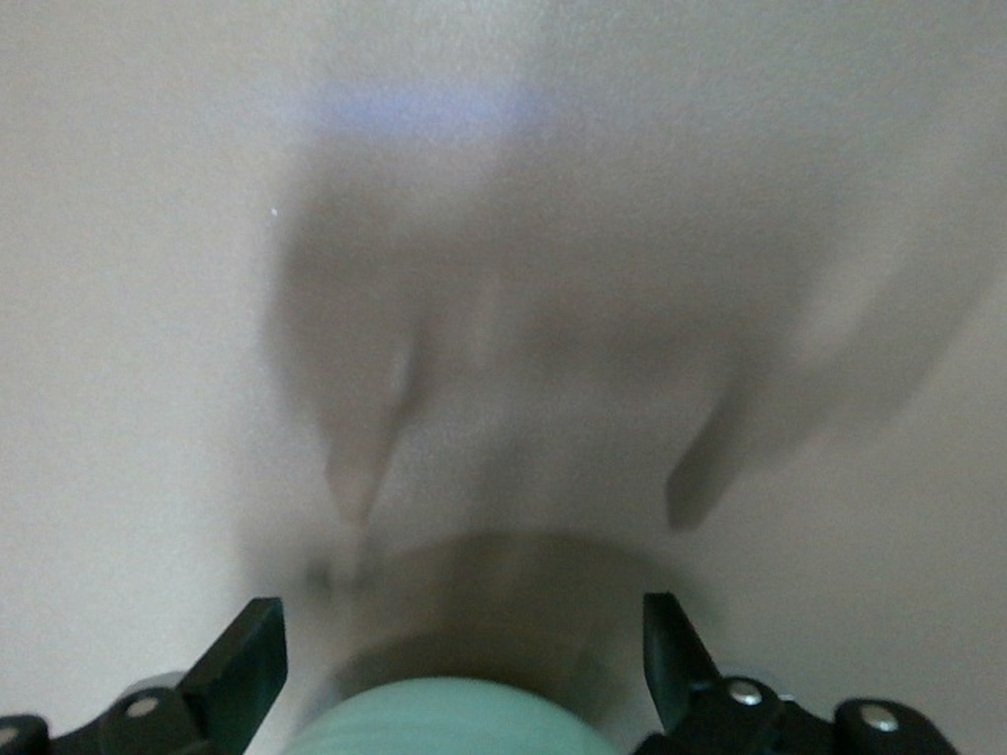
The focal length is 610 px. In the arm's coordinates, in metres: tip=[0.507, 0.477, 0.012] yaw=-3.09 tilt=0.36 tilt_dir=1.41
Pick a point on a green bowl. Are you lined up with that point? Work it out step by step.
Green bowl: pixel (450, 725)
Going straight down, the gripper lands at: (471, 578)
Offset right in the image ≈ -0.002 m
Offset up in the image ≈ -0.021 m
Image right, in the arm's axes = (cos(yaw), sin(yaw)) = (cos(-3.09), sin(-3.09)) = (-0.999, -0.052)
Image up, in the arm's axes = (-sin(yaw), cos(yaw)) = (0.052, -0.999)
Move = offset right × image right + offset up × image up = -0.002 × (-0.999, -0.052) + (-0.021) × (0.052, -0.999) = (0.001, 0.021) m
New position = tip + move = (0.507, 0.477) + (0.001, 0.021) = (0.508, 0.498) m
Length of the move = √(0.001² + 0.021²) = 0.021 m
Lined up (within 0.02 m)? 0.021 ≥ 0.02, so no
